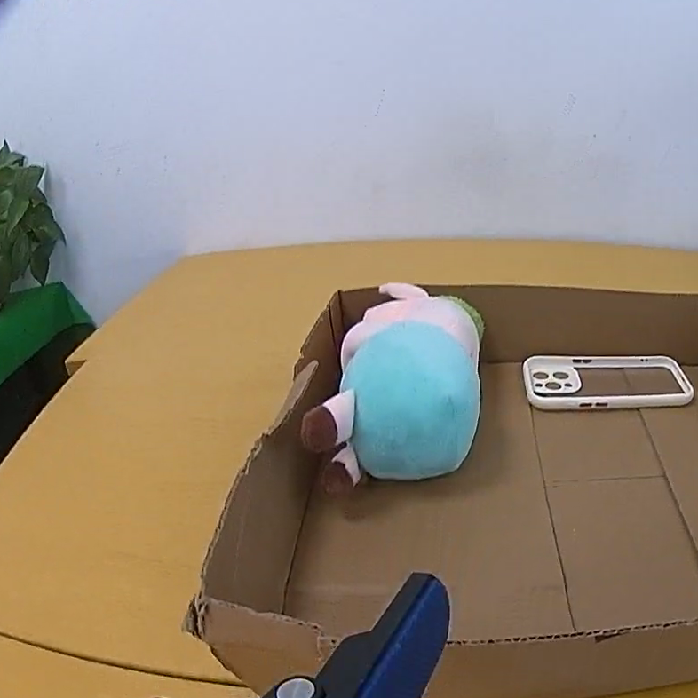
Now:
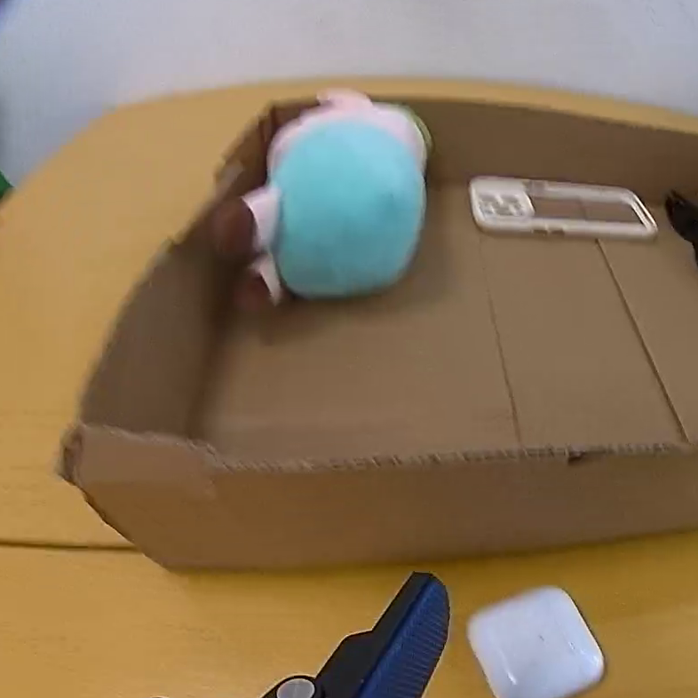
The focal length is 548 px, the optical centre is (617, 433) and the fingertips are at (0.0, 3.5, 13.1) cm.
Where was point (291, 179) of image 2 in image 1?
[362, 384]
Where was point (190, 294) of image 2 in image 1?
[282, 477]
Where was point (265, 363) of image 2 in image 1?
[349, 535]
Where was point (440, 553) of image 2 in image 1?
out of view
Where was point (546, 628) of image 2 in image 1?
out of view
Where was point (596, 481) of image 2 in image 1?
[631, 645]
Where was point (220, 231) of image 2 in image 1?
[306, 429]
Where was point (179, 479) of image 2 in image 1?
[291, 647]
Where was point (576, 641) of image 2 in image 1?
out of view
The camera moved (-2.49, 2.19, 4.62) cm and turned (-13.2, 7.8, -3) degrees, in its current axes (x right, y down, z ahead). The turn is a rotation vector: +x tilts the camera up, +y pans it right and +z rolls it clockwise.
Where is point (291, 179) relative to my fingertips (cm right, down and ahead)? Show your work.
Match in image 1: (362, 384)
Lens distortion: too large to triangulate
Estimated depth ≈ 21.4 cm
Right of the camera ≈ -16.1 cm
Down from the camera ≈ -12.5 cm
From the fingertips = (right, down, depth) − fingertips = (-16.1, -12.5, 21.4) − (0.0, 3.5, 13.1) = (-16.1, -16.0, 8.3) cm
If I closed now, would that point be between the fingertips? no
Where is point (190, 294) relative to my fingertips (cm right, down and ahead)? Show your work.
Match in image 1: (282, 477)
Lens distortion: too large to triangulate
Estimated depth ≈ 20.0 cm
Right of the camera ≈ -20.8 cm
Down from the camera ≈ -6.8 cm
From the fingertips = (right, down, depth) − fingertips = (-20.8, -6.8, 20.0) − (0.0, 3.5, 13.1) = (-20.8, -10.3, 6.9) cm
If I closed now, would that point be between the fingertips? no
